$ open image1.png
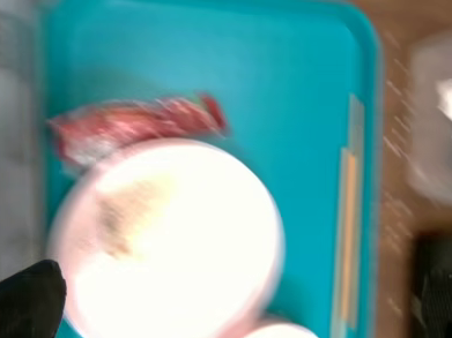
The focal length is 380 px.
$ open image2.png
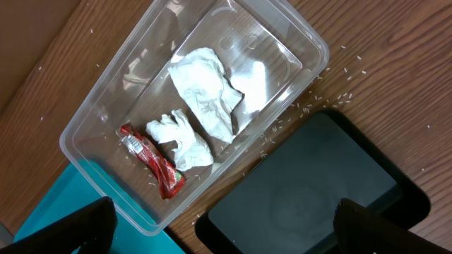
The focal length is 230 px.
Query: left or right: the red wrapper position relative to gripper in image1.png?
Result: Left.
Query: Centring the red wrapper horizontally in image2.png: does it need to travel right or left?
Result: Right.
